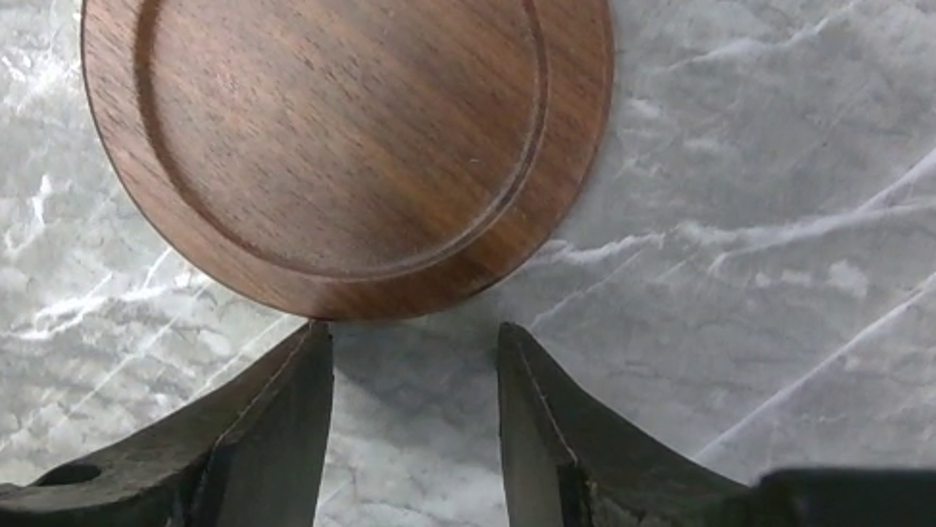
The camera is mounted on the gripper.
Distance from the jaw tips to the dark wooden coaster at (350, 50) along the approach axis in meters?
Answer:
Approx. 0.023 meters.
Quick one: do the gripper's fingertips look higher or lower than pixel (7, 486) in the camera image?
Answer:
The gripper's fingertips are higher in the camera image.
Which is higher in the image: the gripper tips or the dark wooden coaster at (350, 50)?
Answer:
The dark wooden coaster at (350, 50) is higher in the image.
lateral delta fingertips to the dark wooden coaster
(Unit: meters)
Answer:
It's 0.010 meters left.
